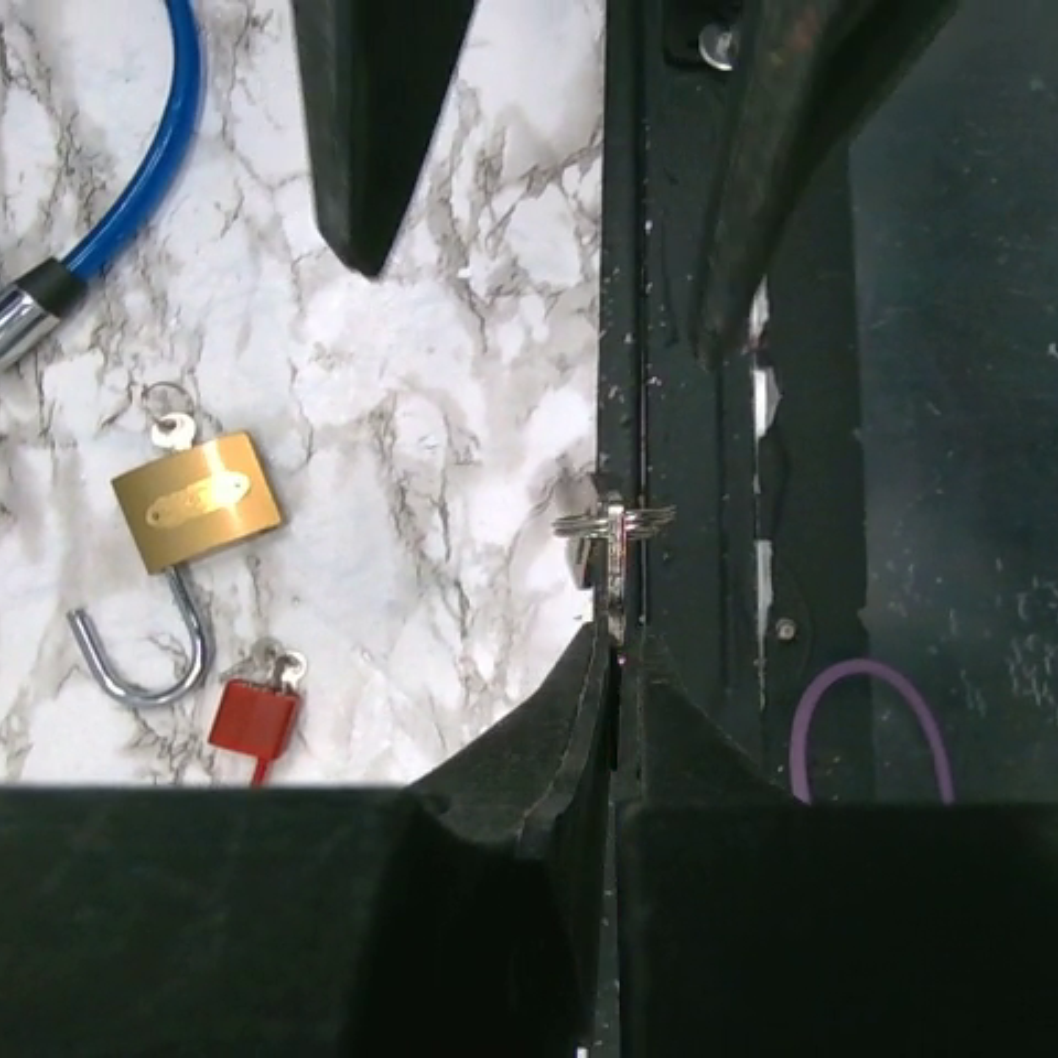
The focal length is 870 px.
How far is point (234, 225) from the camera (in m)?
0.44
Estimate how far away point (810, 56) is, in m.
0.09
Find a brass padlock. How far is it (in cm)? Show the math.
Position in the image: (199, 501)
Endpoints: (122, 511), (259, 456)
Size in pixels = √((259 - 122)² + (511 - 456)²) = 148 px
Real size ≈ 6.8 cm
Distance = focal length · real size / size in pixels = 870 · 6.8 / 148 = 40.0 cm
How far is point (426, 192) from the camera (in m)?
0.46
